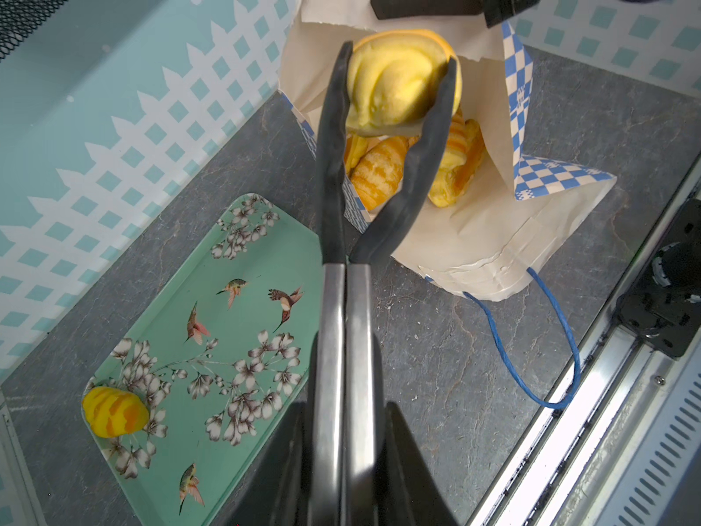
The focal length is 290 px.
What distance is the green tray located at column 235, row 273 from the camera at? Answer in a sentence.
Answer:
The camera's distance to the green tray located at column 235, row 273 comes out to 51.5 centimetres.
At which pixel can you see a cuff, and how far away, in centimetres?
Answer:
I can't find the cuff in this picture.
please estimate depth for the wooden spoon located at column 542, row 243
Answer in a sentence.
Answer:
I don't see a wooden spoon.
